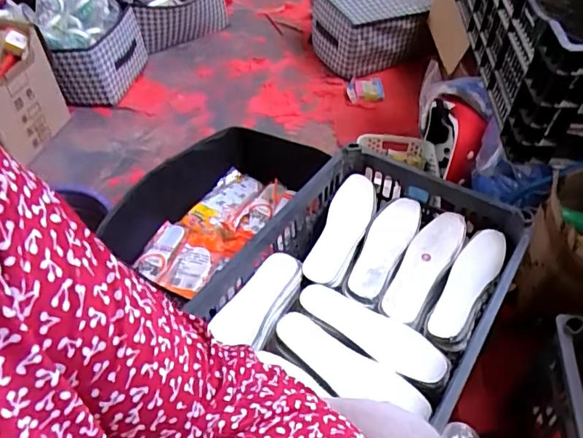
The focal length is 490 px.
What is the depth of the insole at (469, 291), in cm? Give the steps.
Opposite edges: (497, 230), (437, 337)
True span ≈ 18.4 cm
Apparent span = √((497 − 437)² + (337 − 230)²) = 123 px
Distance from the camera = focal length × true span / apparent span = 490 × 18.4 / 123 = 73.3 cm
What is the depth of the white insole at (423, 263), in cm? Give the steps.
Opposite edges: (453, 212), (394, 320)
True span ≈ 19.1 cm
Apparent span = √((453 − 394)² + (320 − 212)²) = 123 px
Distance from the camera = focal length × true span / apparent span = 490 × 19.1 / 123 = 76.1 cm
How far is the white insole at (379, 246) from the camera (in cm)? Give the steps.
Opposite edges: (410, 198), (354, 298)
True span ≈ 18.3 cm
Apparent span = √((410 − 354)² + (298 − 198)²) = 115 px
Distance from the camera = focal length × true span / apparent span = 490 × 18.3 / 115 = 78.0 cm
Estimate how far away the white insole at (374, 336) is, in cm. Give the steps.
Opposite edges: (300, 292), (448, 376)
True span ≈ 23.5 cm
Apparent span = √((448 − 300)² + (376 − 292)²) = 170 px
Distance from the camera = focal length × true span / apparent span = 490 × 23.5 / 170 = 67.7 cm
